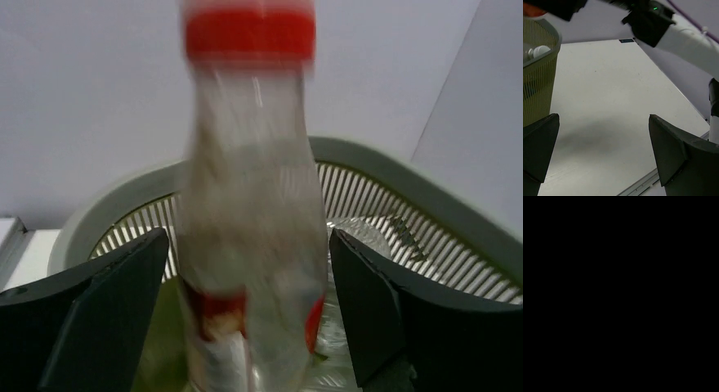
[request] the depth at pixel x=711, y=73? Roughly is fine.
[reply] Approximately 33 centimetres.
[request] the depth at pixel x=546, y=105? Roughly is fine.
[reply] Approximately 46 centimetres.
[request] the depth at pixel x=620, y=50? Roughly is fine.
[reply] Approximately 92 centimetres.
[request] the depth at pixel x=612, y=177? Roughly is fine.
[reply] Approximately 49 centimetres.
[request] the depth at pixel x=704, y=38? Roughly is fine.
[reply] Approximately 30 centimetres.
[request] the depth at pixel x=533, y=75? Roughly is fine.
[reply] Approximately 31 centimetres.
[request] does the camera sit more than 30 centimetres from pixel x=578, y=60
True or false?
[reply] true
